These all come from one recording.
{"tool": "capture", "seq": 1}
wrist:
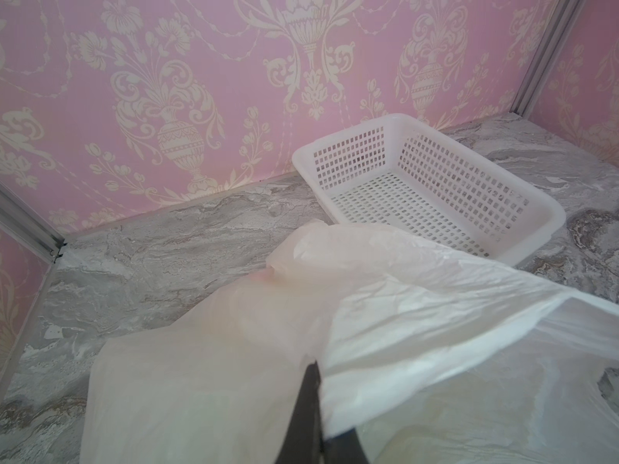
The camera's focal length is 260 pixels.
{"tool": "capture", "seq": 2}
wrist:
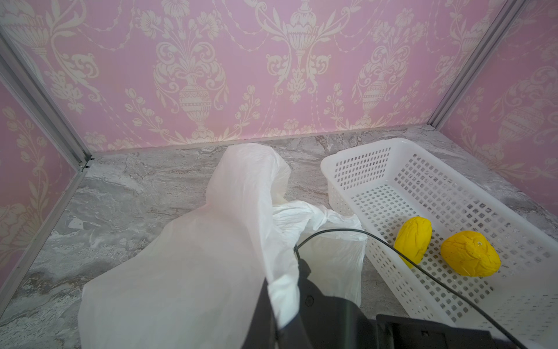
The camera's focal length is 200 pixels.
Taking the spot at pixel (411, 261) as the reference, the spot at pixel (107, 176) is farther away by 14 centimetres.
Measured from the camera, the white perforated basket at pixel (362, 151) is 44 centimetres away.
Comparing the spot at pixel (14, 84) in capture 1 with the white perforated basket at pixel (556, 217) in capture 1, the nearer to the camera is the white perforated basket at pixel (556, 217) in capture 1.
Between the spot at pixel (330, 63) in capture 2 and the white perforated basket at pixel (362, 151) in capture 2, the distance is 26 centimetres.
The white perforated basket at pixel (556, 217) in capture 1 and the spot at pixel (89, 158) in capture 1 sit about 76 centimetres from each other.
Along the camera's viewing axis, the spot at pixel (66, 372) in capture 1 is 38 centimetres out.
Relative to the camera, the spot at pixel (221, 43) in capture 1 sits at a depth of 44 centimetres.
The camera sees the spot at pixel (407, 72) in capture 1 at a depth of 56 centimetres.
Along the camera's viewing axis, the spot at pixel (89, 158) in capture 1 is 50 centimetres out.
